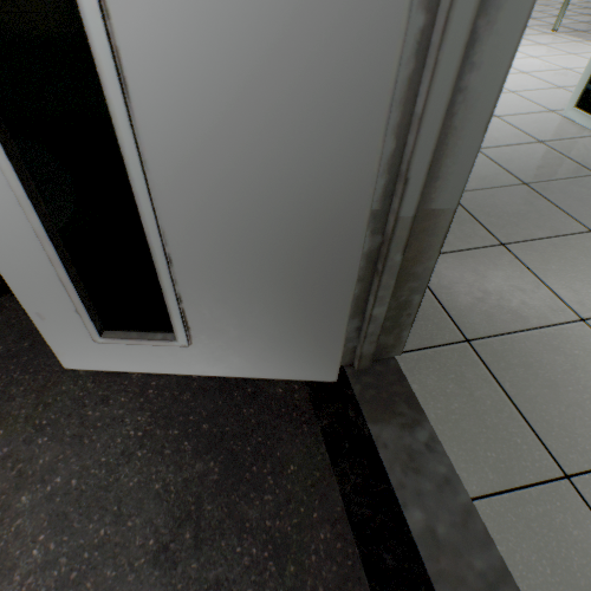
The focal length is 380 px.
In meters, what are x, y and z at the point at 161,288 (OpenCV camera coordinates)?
(-0.39, -0.02, 1.06)

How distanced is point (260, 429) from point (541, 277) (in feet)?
4.68

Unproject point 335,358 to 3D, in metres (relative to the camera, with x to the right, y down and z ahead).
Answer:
(0.12, 0.20, 1.24)

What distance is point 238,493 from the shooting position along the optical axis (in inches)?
42.3

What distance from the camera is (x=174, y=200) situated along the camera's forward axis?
32.5 inches

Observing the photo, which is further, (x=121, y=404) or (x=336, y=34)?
(x=121, y=404)

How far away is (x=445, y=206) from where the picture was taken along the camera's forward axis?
3.22ft

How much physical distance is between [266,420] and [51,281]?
0.77 m

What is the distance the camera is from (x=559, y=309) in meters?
1.64

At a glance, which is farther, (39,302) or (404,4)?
(39,302)

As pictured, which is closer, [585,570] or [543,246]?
[585,570]

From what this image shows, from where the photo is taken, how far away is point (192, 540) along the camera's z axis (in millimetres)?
987

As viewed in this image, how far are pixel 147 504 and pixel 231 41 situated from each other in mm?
1133

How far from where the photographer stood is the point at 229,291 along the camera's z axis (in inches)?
40.5

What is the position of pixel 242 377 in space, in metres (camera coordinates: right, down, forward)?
(-0.19, 0.29, 1.34)

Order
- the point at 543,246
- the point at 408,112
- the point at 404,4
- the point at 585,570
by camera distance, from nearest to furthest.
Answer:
the point at 404,4 → the point at 408,112 → the point at 585,570 → the point at 543,246

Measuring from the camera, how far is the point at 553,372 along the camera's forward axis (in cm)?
142

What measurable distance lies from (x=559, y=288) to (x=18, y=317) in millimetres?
2299

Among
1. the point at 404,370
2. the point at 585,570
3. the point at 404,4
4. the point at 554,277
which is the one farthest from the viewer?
the point at 554,277

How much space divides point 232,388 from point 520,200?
1.96 metres

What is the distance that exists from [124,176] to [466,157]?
2.55ft

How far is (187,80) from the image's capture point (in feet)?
2.14

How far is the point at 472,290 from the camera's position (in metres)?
1.70
